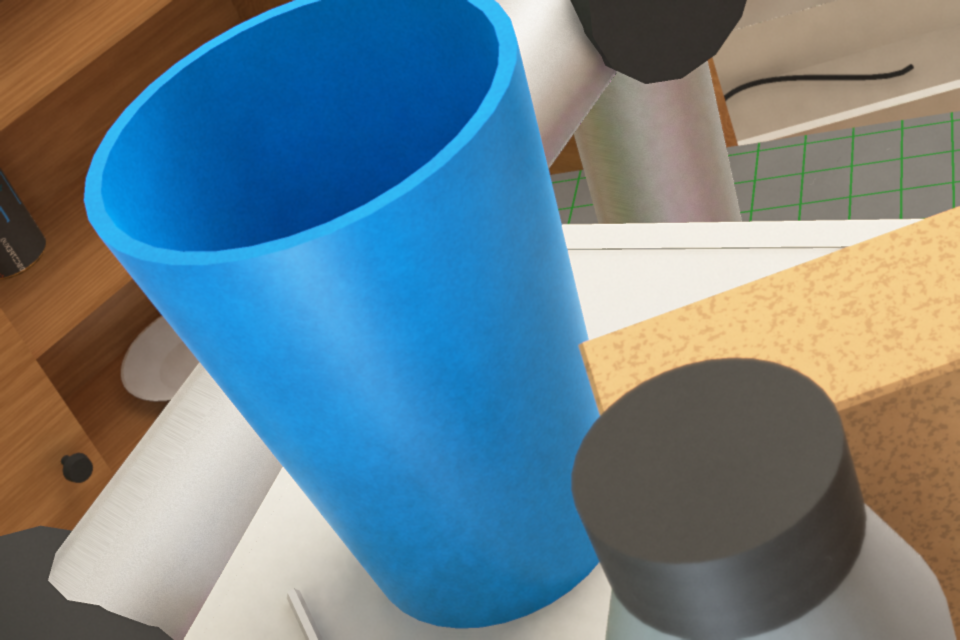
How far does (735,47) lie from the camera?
1.910 m

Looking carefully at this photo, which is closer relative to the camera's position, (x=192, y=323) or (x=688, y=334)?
(x=688, y=334)

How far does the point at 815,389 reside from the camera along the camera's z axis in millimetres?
187

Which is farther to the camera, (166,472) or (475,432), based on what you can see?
(166,472)

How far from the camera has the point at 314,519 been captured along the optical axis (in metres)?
0.360

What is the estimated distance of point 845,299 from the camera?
234mm

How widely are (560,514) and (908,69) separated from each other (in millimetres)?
1637

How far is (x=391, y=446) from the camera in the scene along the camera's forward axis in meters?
0.283

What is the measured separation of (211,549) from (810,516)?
1.300ft

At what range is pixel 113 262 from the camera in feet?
5.192

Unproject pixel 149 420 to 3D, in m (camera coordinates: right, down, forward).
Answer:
(-0.331, 0.101, 1.715)

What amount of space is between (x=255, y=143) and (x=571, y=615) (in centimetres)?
10.5

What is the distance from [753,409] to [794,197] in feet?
3.629

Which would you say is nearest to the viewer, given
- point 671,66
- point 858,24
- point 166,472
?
point 166,472

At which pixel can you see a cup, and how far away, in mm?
(381, 302), 261 mm

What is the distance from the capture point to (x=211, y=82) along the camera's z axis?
308 millimetres

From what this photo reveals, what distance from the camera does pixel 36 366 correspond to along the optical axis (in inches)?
59.30

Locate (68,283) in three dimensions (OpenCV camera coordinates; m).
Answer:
(-0.380, -0.034, 1.581)
